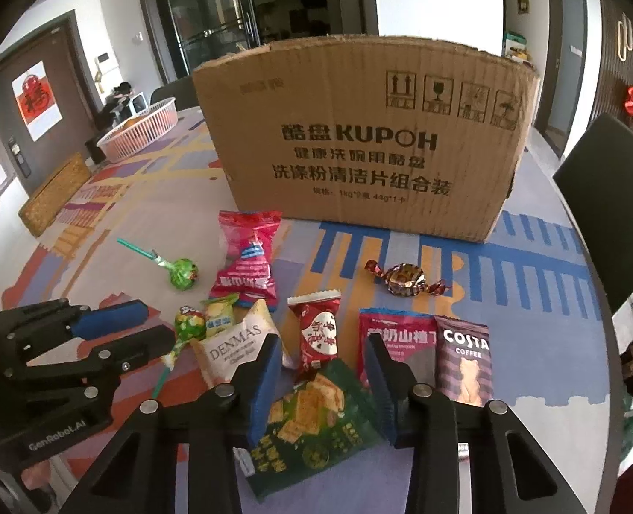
(1) depth check: the wrapped candy near (404, 276) vs the COSTA packet near (464, 355), which is farther
Solution: wrapped candy
(2) the pink-white basket near (142, 127) further than 10 inches from cam
Answer yes or no.
Solution: yes
(3) Please compare the cardboard box near (361, 146) and the spot at pixel (410, 63) and say which is nearer to the camera.
Solution: spot at pixel (410, 63)
(4) From the dark green cracker packet near (315, 419), how far is the pink packet near (248, 257), in inches? Digits only.
Solution: 4.4
(5) Order the green lollipop near (186, 323) and the spot at pixel (281, 284) by distance to the camera: which is closest?
Solution: green lollipop near (186, 323)
(6) Say the depth of the red packet near (319, 334). I need it in inches. Digits only.
Solution: 5.6
